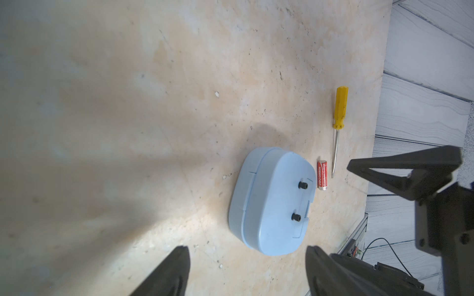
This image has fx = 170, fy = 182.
the screwdriver lateral side relative to the gripper - right
the battery lateral side relative to the gripper - right
the face-down alarm lateral side relative to the gripper - right
the battery forward distance from tips along the tool axis - 166 millimeters
in-hand camera vertical offset from the tool axis to the screwdriver - up by 25 millimeters
